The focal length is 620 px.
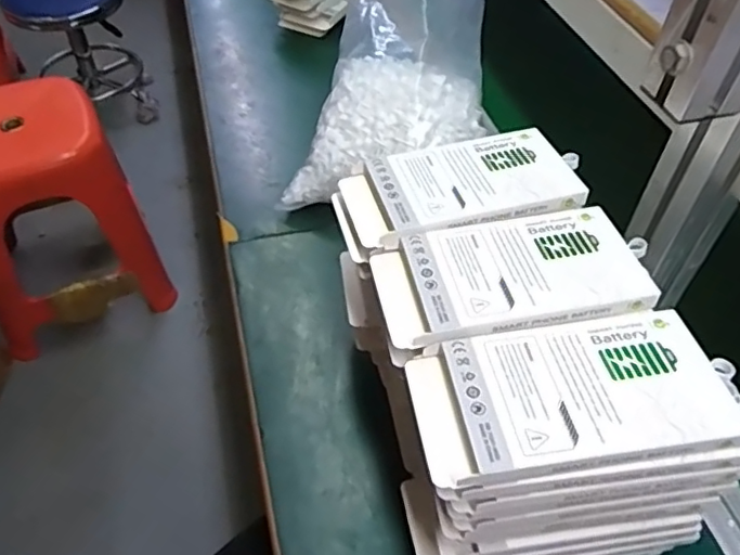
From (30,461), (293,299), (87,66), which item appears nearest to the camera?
(293,299)

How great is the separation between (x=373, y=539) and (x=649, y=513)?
17.9 centimetres

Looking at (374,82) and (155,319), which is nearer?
(374,82)

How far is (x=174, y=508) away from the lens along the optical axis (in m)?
1.365

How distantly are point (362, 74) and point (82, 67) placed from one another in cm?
149.3

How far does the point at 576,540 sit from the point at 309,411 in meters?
0.216

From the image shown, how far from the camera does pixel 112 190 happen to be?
1.169 meters

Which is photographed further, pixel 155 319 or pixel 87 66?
pixel 87 66

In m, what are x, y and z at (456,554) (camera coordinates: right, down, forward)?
(0.050, 0.161, 0.371)

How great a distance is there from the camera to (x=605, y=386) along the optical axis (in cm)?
32.0

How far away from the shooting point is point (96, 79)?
1785 mm

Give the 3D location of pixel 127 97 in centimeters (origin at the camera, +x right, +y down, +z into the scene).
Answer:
(-73.0, -54.3, 180.1)

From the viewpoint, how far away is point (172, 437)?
1382mm

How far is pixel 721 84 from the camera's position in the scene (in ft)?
1.075

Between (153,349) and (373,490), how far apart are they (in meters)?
1.031

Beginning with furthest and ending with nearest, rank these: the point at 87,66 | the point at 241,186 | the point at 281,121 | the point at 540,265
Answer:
the point at 87,66 > the point at 281,121 > the point at 241,186 > the point at 540,265

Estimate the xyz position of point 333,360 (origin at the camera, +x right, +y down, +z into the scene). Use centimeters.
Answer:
(-3.2, 7.0, 52.8)

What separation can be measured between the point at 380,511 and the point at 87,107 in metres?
0.986

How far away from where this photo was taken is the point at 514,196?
0.406m

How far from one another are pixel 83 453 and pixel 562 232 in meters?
1.241

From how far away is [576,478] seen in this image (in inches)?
12.03

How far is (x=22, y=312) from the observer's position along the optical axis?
1.192m

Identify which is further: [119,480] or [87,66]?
[87,66]
